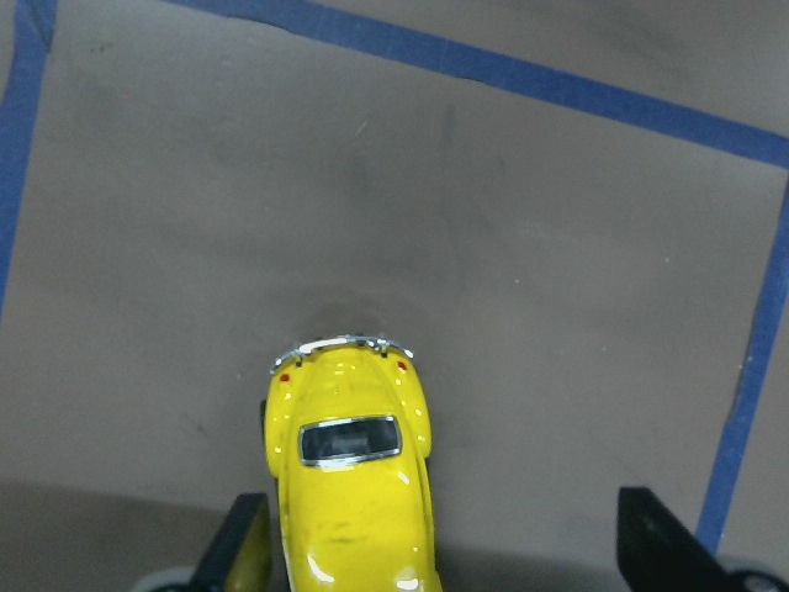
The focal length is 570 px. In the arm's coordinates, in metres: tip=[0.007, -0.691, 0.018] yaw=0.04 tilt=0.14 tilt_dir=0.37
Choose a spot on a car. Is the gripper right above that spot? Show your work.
Car: pixel (347, 418)
Going straight down, the gripper lands at: (439, 502)
Gap right in the picture: about -0.026 m
Gap up in the picture: about 0.028 m
Picture right, in the arm's axes = (cos(yaw), sin(yaw)) = (cos(0.04), sin(0.04)) = (0.999, 0.040)
Picture up, in the arm's axes = (-sin(yaw), cos(yaw)) = (-0.040, 0.999)
Move = gap right * picture right + gap up * picture up = -0.026 * (0.999, 0.040) + 0.028 * (-0.040, 0.999) = (-0.027, 0.027) m
New position = tip + move = (0.007, -0.691) + (-0.027, 0.027) = (-0.020, -0.664) m
Distance to move = sqrt((-0.027)^2 + 0.027^2) = 0.038 m
Lined up (within 0.02 m)? 0.038 >= 0.02, so no
